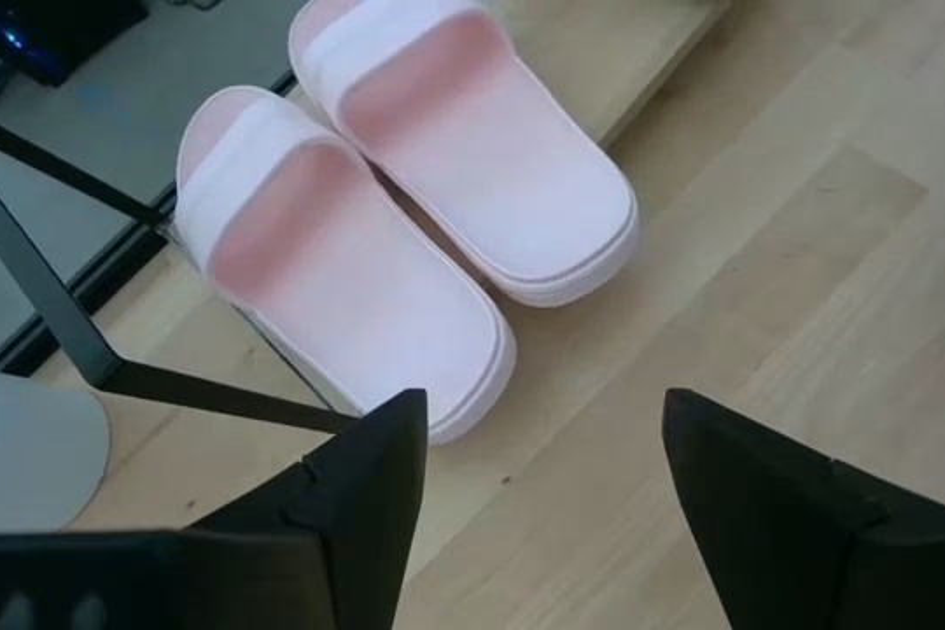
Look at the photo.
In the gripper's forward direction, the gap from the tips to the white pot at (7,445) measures 17.4 centimetres.
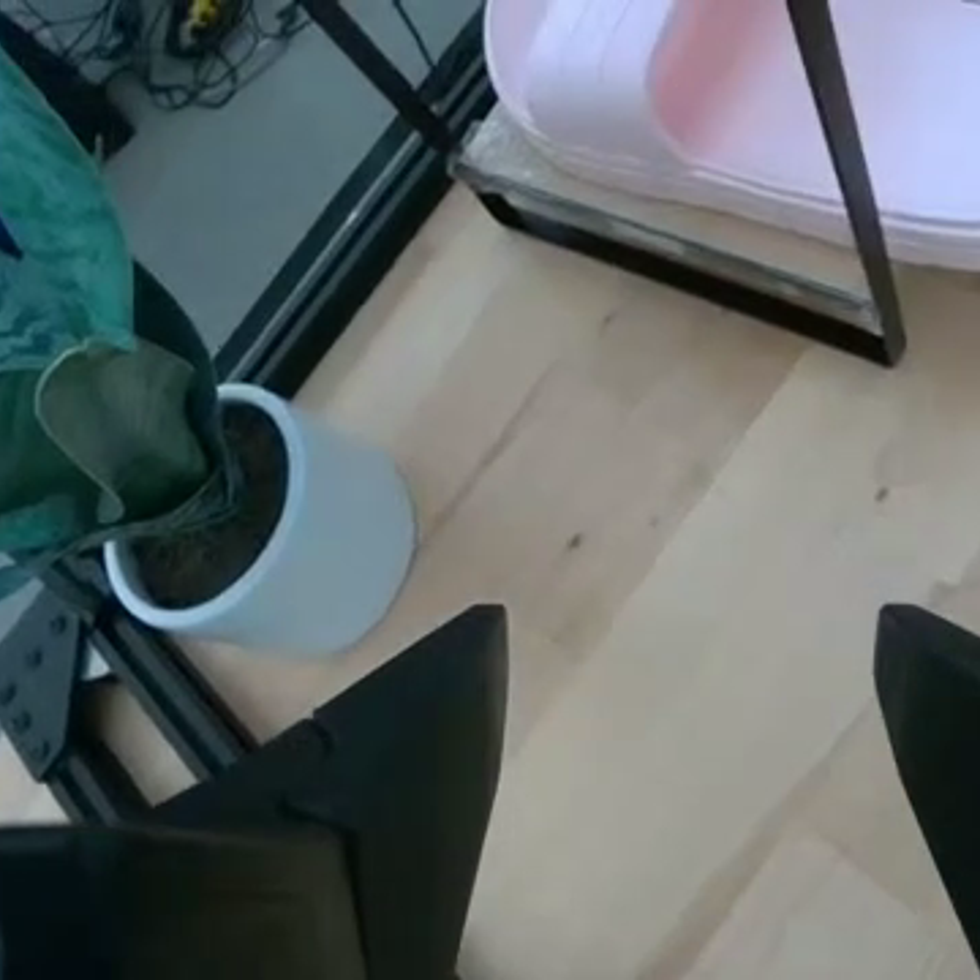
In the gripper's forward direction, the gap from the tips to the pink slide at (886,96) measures 21.0 centimetres.
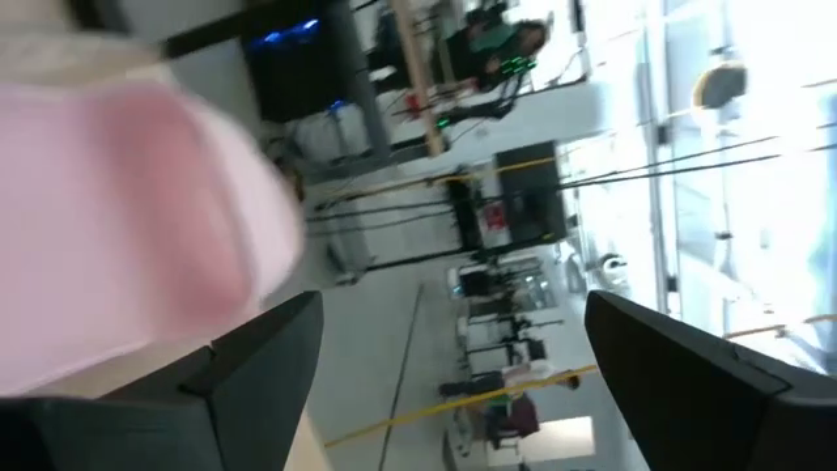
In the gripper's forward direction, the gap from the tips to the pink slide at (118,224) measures 7.2 centimetres.
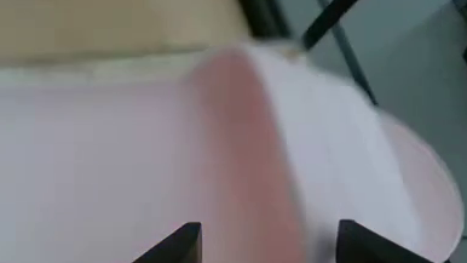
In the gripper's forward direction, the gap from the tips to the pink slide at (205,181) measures 6.3 centimetres.
